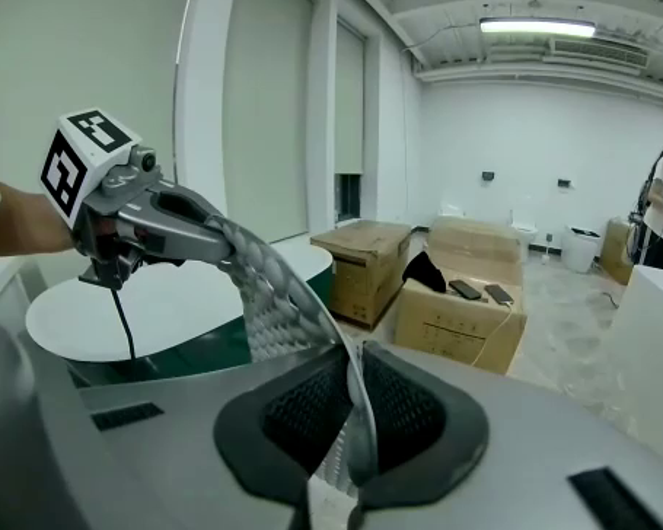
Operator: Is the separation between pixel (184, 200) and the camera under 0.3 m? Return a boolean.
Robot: True
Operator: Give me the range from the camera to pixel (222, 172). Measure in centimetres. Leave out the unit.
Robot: 106.6
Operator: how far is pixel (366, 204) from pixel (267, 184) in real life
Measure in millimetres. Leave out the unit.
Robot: 1276
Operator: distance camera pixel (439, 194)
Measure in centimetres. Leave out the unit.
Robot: 301.2
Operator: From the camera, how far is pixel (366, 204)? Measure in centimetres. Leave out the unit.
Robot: 242.2
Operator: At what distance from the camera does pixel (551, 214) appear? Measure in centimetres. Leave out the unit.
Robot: 209.9
